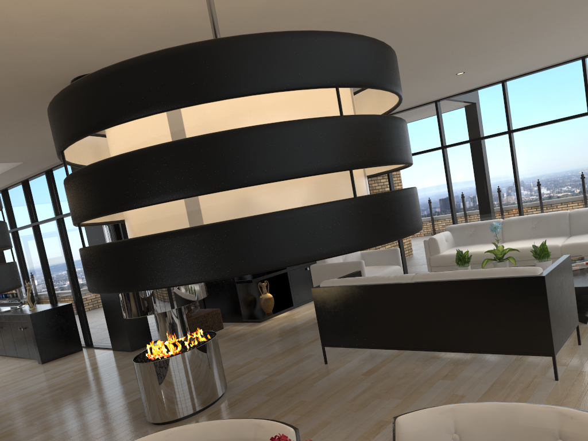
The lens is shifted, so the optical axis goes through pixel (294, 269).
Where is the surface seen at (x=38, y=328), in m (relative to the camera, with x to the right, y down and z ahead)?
(-3.62, 0.85, 7.19)

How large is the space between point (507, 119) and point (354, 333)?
4.41 metres

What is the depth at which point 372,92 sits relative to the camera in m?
0.90

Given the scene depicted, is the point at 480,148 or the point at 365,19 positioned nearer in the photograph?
the point at 365,19

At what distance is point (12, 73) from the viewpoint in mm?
3440

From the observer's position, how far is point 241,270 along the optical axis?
576 mm

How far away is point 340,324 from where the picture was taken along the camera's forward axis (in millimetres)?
4622

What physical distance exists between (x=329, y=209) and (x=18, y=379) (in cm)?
709

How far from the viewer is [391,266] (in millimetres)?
6794

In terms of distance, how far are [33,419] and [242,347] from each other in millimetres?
2291

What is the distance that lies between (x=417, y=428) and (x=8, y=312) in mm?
8054

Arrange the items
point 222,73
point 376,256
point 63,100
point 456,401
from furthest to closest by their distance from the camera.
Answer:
point 376,256
point 456,401
point 63,100
point 222,73

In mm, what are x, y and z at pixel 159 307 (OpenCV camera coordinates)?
(-1044, 299, 3947)

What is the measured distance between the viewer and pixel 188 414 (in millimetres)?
4067

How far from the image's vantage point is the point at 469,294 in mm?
3795

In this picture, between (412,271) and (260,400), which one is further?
(412,271)

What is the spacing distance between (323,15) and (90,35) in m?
1.50

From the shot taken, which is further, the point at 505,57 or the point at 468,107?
the point at 468,107

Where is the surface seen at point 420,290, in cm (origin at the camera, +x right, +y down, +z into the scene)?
(101, 17, 405)

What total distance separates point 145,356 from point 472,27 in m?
3.88

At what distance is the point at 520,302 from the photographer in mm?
3572

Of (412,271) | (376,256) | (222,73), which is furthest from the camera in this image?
(412,271)

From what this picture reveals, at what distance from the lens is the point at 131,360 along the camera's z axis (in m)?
6.46
